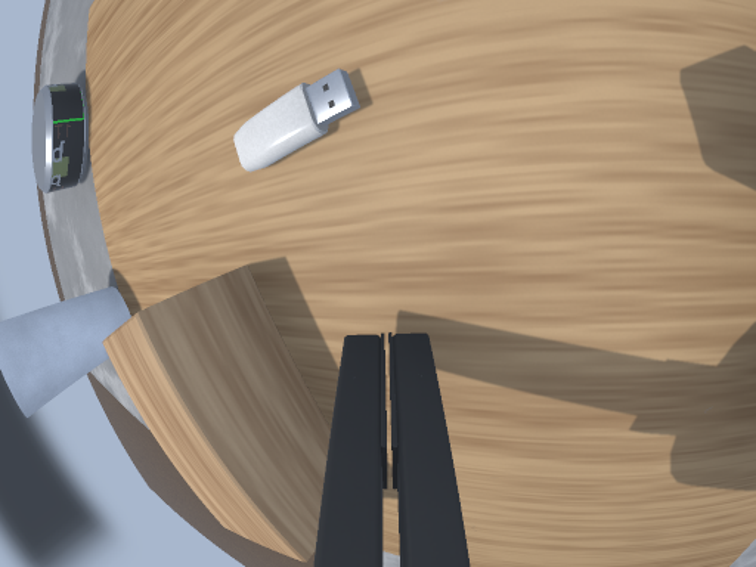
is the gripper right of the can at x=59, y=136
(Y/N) Y
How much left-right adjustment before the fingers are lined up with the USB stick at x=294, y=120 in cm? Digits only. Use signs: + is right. -2.6
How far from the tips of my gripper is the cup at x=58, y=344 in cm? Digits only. 20.9
